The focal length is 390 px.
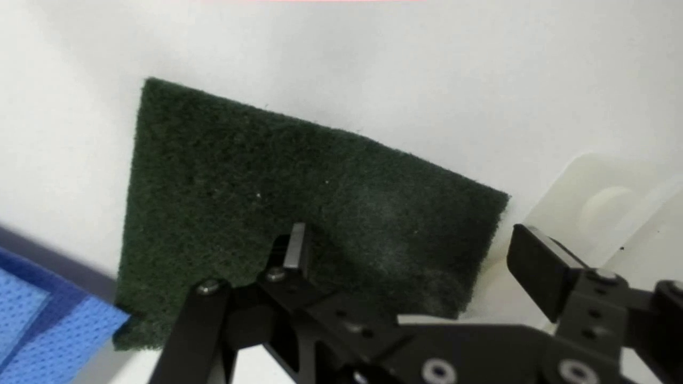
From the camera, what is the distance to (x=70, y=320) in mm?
162

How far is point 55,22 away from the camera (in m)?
0.13

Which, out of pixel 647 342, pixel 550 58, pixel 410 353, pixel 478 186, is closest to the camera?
pixel 410 353

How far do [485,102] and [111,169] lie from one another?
157 millimetres

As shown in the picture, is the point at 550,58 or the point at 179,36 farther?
the point at 550,58

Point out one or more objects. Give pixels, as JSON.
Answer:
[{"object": "clear plastic container", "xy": [565, 197]}]

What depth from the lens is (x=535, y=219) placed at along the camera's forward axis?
0.692ft

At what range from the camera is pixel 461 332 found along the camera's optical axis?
9.8 centimetres

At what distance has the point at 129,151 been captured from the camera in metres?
0.15

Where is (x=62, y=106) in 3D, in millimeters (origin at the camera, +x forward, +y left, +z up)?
(138, 99, 31)

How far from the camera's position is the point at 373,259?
19.1 centimetres

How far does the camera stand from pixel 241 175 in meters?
0.16

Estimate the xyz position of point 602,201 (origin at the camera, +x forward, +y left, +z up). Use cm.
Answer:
(21.4, -14.2, -0.4)

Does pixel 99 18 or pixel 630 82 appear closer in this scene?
pixel 99 18

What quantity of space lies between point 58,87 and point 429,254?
0.17 m

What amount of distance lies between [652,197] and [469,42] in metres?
0.15

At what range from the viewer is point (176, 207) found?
0.529 ft

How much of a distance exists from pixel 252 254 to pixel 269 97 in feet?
0.23
